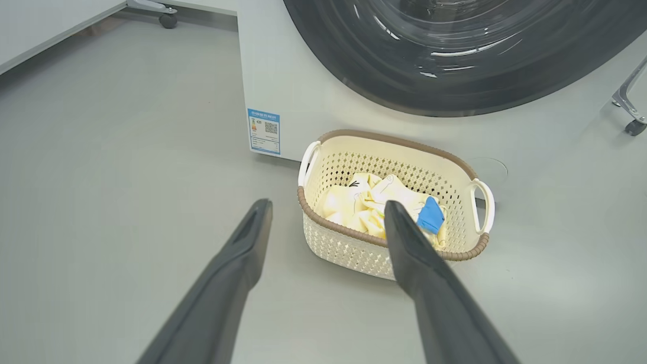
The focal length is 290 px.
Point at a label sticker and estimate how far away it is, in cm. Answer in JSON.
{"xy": [264, 132], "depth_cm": 59.8}
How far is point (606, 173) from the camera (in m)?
0.79
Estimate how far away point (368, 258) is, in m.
0.43
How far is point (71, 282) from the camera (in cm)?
44.0
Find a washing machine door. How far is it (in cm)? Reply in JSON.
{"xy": [329, 48], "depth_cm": 42.3}
